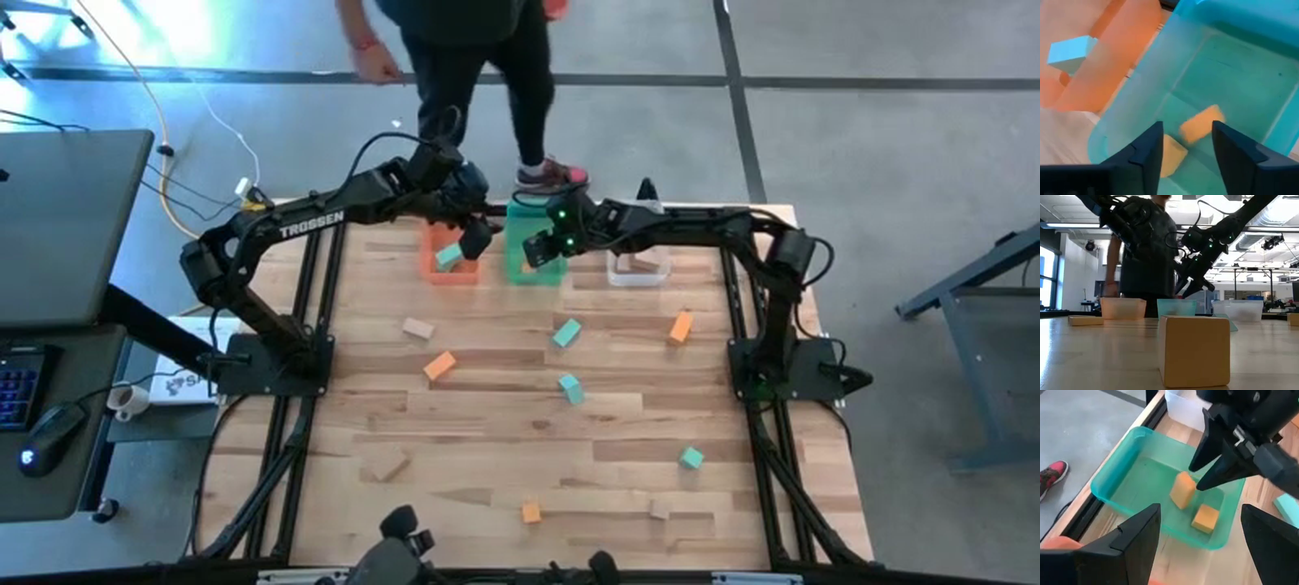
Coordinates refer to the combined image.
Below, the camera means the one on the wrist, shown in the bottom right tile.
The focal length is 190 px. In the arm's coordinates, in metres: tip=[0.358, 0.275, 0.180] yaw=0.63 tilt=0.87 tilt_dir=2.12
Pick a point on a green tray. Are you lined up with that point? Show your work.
Green tray: at (1124, 473)
Where the gripper would land if it went straight down: (1182, 558)
Offset right in the picture ≈ -0.098 m
Offset up in the picture ≈ 0.128 m
Picture right, in the arm's axes = (cos(yaw), sin(yaw)) = (cos(0.63), sin(0.63)) = (0.808, 0.589)
Picture up, in the arm's axes = (-sin(yaw), cos(yaw)) = (-0.589, 0.808)
Move = offset right × picture right + offset up × picture up = -0.098 × (0.808, 0.589) + 0.128 × (-0.589, 0.808) = (-0.155, 0.046) m
Target = tip + move = (0.358, 0.275) + (-0.155, 0.046) = (0.203, 0.321) m
Length of the move = √((-0.155)² + 0.046²) = 0.162 m
Lined up (within 0.02 m)? 0.162 ≥ 0.02, so no
